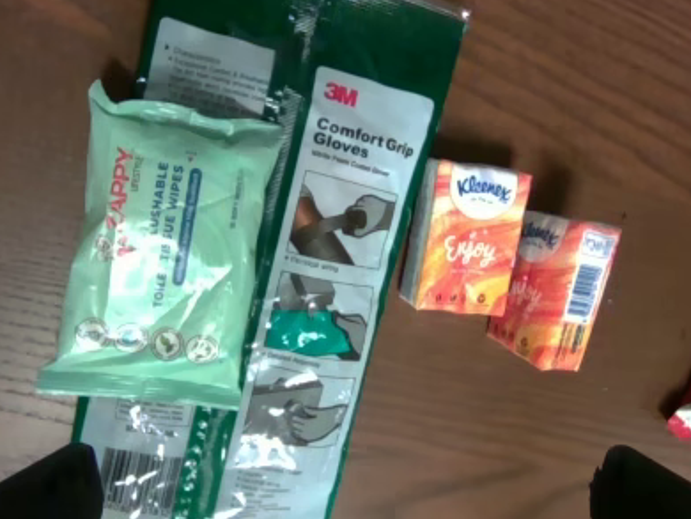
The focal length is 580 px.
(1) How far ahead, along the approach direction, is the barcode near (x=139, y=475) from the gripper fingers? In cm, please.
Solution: 13.3 cm
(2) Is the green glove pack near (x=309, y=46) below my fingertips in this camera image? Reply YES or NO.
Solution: NO
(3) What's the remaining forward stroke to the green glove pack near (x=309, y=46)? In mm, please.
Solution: 203 mm
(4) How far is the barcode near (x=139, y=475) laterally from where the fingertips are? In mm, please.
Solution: 97 mm to the left
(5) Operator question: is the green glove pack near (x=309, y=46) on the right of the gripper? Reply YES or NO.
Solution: NO
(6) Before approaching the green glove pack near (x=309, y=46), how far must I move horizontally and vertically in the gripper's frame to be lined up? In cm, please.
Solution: 1.5 cm to the left; 5.1 cm up
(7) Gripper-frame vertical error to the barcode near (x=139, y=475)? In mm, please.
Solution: 134 mm down
